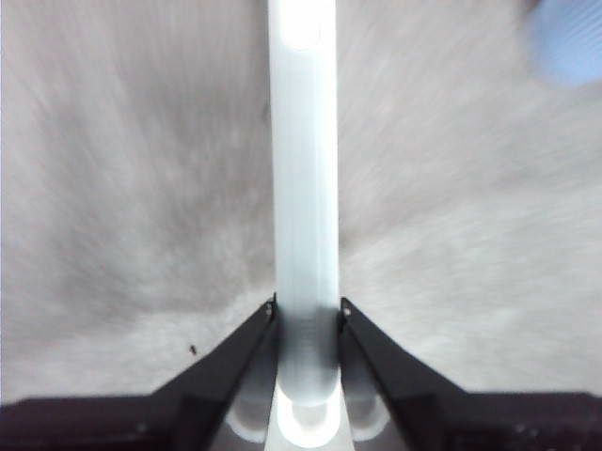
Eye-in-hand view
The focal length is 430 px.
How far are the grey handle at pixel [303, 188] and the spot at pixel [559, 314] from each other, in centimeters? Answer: 18.7
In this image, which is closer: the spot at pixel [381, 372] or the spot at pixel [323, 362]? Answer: spot at pixel [381, 372]
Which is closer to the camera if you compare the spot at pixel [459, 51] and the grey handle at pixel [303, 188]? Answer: grey handle at pixel [303, 188]
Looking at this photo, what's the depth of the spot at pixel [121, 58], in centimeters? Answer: 20.7
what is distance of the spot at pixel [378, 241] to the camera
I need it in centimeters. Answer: 21.8
